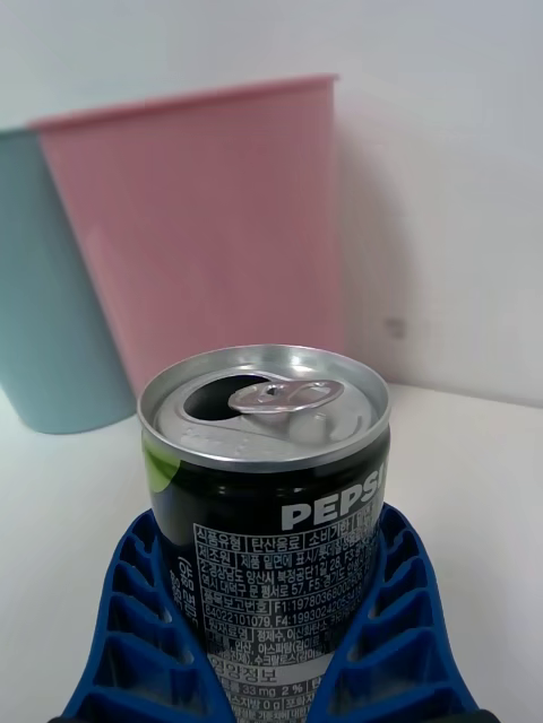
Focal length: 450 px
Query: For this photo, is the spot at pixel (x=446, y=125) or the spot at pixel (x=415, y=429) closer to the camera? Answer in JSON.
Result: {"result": "spot at pixel (x=446, y=125)"}
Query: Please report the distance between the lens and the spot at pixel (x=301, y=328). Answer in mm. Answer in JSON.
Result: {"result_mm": 245}
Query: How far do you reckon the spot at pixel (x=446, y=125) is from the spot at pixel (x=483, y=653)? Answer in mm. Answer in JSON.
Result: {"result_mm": 274}
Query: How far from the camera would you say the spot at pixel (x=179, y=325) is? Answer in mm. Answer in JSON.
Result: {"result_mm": 228}
